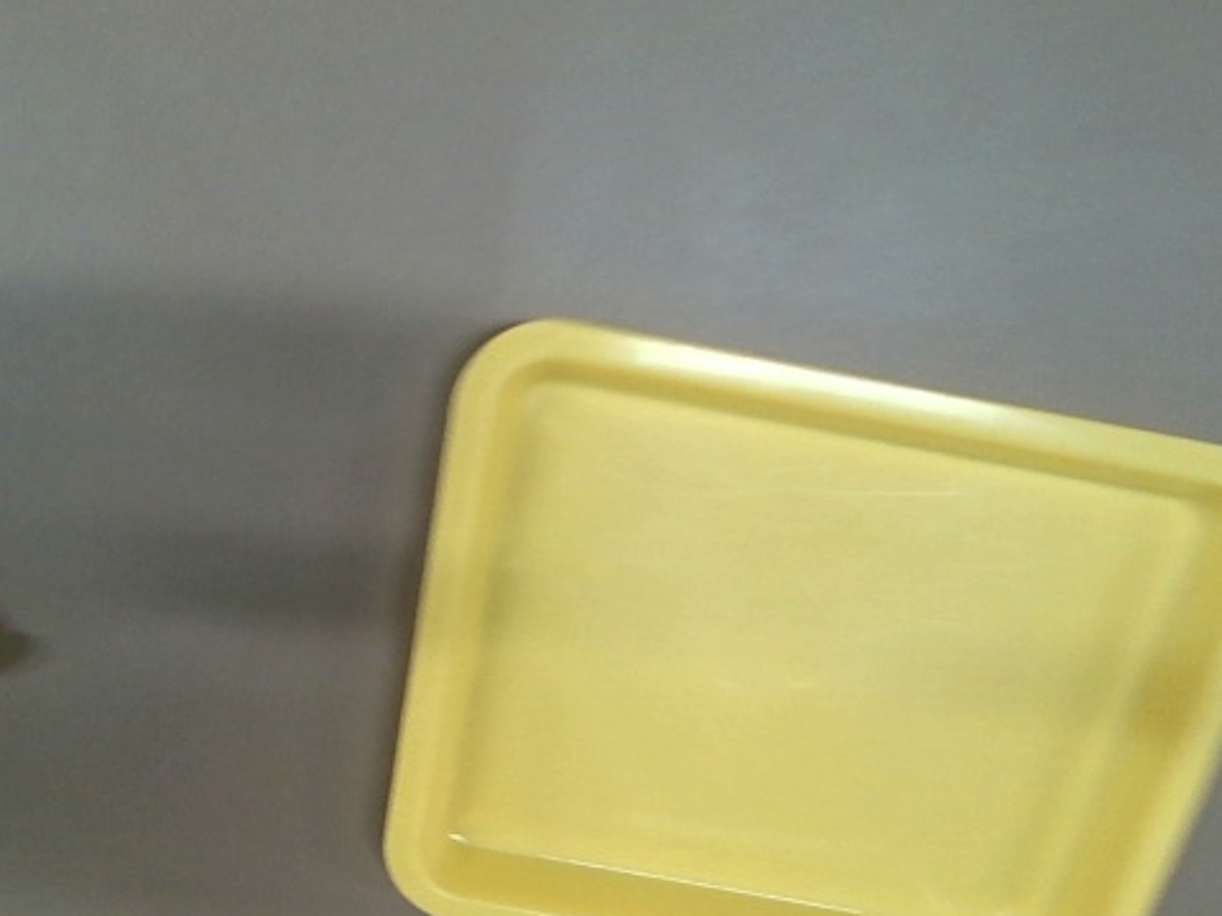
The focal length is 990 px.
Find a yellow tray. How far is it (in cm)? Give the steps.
Position in the image: (863, 677)
Edge pixels: (423, 604), (1220, 754)
Apparent size = sqrt((1220 - 423)^2 + (754 - 604)^2) = 811 px
True size ≈ 33.2 cm
Depth = focal length * true size / apparent size = 990 * 33.2 / 811 = 40.5 cm
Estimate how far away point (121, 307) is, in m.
0.399
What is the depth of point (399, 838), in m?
0.433
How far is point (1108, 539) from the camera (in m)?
0.405
